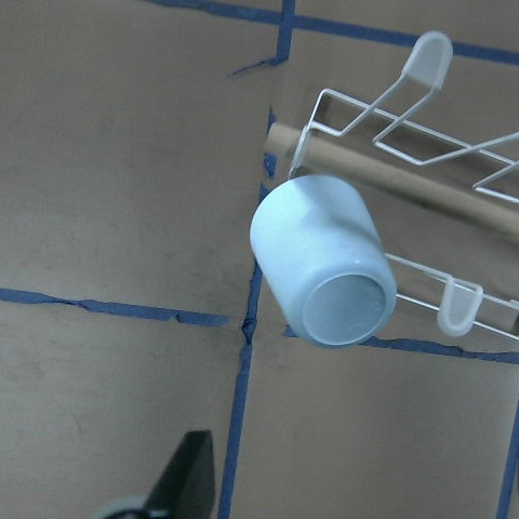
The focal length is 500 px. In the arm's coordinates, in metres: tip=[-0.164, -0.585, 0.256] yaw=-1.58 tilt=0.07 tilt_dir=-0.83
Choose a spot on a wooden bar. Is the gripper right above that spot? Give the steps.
Wooden bar: at (465, 212)
Spot straight below the gripper: (326, 318)
Error right in the picture ≈ 0.057 m
Error up in the picture ≈ 0.077 m
Picture right, in the arm's axes = (cos(yaw), sin(yaw)) = (cos(-1.58), sin(-1.58)) = (-0.009, -1.000)
Picture up, in the arm's axes = (-sin(yaw), cos(yaw)) = (1.000, -0.009)
Move = error right × picture right + error up × picture up = 0.057 × (-0.009, -1.000) + 0.077 × (1.000, -0.009) = (0.076, -0.058) m
New position = tip + move = (-0.164, -0.585) + (0.076, -0.058) = (-0.088, -0.643) m
Distance to move = √(0.076² + (-0.058)²) = 0.096 m
Lined up (within 0.02 m)? 0.096 ≥ 0.02, so no
